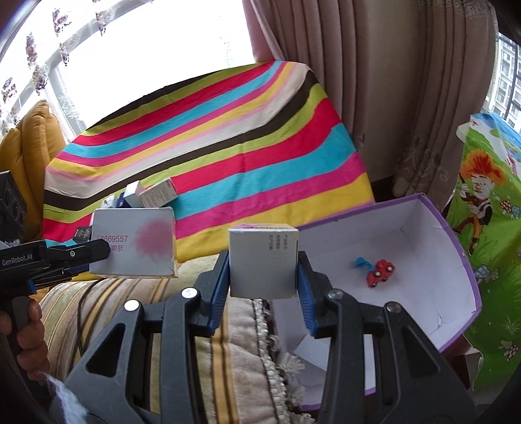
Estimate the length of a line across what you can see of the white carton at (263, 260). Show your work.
True size ≈ 3.6 cm
Edges: (229, 260), (296, 261)
Size in pixels = √((296 - 229)² + (261 - 260)²) = 67 px
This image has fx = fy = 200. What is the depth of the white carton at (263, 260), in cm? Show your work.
Depth = focal length · true size / size in pixels = 200 · 3.6 / 67 = 10.7 cm
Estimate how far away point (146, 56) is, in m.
0.472
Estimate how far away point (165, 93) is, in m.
0.581
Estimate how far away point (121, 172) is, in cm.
48.6
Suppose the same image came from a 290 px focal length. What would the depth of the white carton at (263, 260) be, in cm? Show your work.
Depth = focal length · true size / size in pixels = 290 · 3.6 / 67 = 15.6 cm
